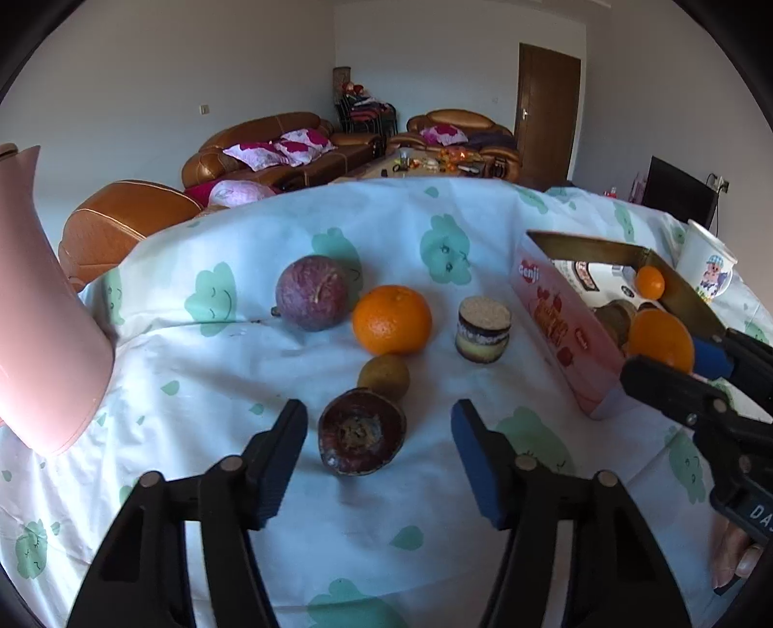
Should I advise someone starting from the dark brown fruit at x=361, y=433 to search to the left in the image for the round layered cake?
no
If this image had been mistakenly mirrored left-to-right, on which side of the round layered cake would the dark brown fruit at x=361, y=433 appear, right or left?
right
